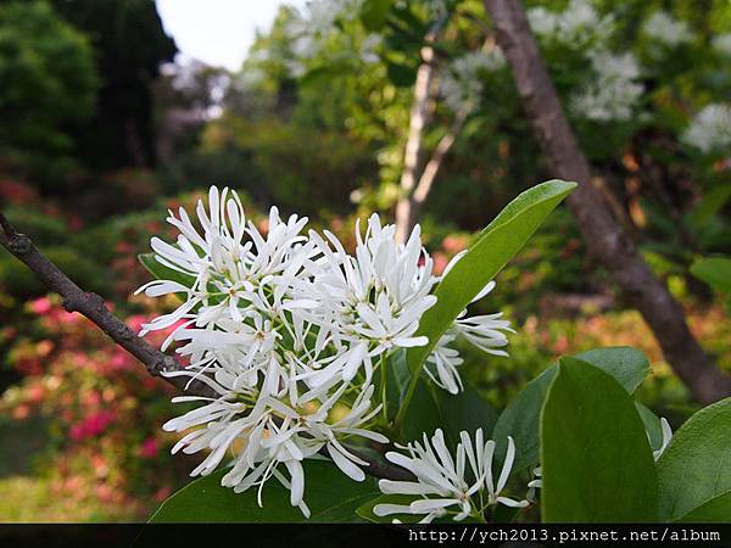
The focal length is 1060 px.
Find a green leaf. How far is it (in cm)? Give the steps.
Position in the image: (484, 266)
Edge pixels: (396, 421), (550, 180)
Size in pixels = sqrt((550 - 396)**2 + (421 - 180)**2) = 286 px
True size ~ 7.9 cm
Distance from the camera = focal length * true size / size in pixels = 1060 * 7.9 / 286 = 29.3 cm
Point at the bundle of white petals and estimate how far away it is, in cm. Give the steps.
Position in the image: (291, 336)
Edge pixels: (141, 333), (496, 314)
Size in pixels = sqrt((496 - 141)**2 + (333 - 314)**2) = 356 px
True size ~ 9.9 cm
Distance from the camera = focal length * true size / size in pixels = 1060 * 9.9 / 356 = 29.5 cm
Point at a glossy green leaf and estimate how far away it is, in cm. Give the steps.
Position in the image: (274, 499)
Edge pixels: (157, 509), (377, 492)
Size in pixels = sqrt((377 - 157)**2 + (509 - 492)**2) = 221 px
True size ~ 6.2 cm
Distance from the camera = focal length * true size / size in pixels = 1060 * 6.2 / 221 = 29.7 cm
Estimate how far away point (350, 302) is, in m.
0.296
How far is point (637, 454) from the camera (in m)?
0.270
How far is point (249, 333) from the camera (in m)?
0.289
